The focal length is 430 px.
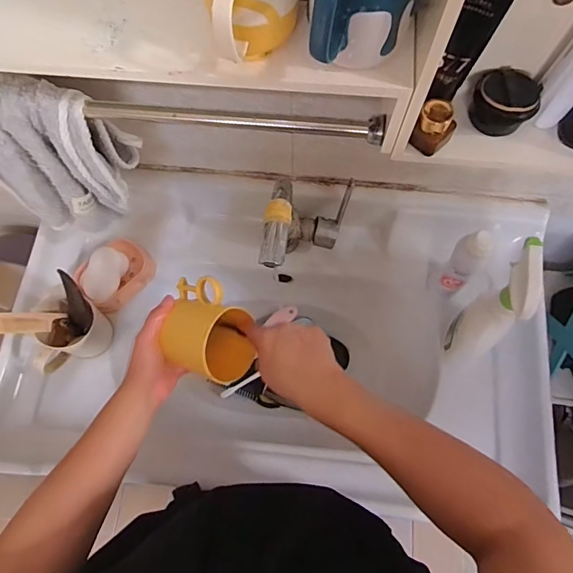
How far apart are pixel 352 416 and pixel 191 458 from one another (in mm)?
295

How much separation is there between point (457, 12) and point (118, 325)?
633 mm

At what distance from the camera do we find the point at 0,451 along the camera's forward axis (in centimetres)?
61.5

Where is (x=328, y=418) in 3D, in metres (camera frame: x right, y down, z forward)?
(0.040, 0.123, 0.398)

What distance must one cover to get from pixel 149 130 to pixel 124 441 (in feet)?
1.407

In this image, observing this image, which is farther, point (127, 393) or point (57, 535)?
point (127, 393)

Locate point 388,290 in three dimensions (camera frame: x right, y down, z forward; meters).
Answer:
(0.177, 0.007, 0.739)

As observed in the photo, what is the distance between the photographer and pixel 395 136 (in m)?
0.420

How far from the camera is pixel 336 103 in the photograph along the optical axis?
20.30 inches

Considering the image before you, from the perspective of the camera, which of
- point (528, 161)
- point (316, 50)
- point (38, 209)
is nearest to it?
point (316, 50)

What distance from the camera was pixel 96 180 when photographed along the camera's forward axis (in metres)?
0.532

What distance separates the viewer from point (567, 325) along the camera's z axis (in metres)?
0.743

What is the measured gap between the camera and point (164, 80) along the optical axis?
37.8cm

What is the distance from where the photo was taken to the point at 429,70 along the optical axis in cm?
33.8

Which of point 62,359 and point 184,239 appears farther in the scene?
point 184,239

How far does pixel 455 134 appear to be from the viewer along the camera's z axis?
0.451 meters

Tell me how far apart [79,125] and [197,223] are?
0.974 ft

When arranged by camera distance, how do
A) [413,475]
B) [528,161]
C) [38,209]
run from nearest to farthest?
[413,475]
[528,161]
[38,209]

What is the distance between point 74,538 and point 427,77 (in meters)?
0.511

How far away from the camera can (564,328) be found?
2.469ft

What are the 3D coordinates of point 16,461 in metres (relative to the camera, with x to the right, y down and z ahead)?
(-0.395, 0.257, 0.623)

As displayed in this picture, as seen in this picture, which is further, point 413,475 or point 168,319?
point 168,319

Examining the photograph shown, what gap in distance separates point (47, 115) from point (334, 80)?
1.007ft
